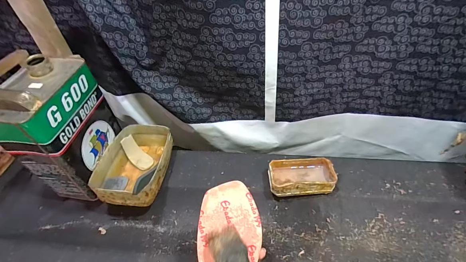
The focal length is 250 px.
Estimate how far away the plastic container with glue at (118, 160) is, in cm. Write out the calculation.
Edges: (95, 166), (168, 166)
True size ≈ 15.9 cm
Size in pixels = 168 - 95 = 73 px
Depth = focal length · true size / size in pixels = 250 · 15.9 / 73 = 54.5 cm
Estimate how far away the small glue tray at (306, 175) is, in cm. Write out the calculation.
Edges: (268, 178), (337, 175)
True size ≈ 14.0 cm
Size in pixels = √((337 - 268)² + (178 - 175)²) = 69 px
Depth = focal length · true size / size in pixels = 250 · 14.0 / 69 = 50.7 cm
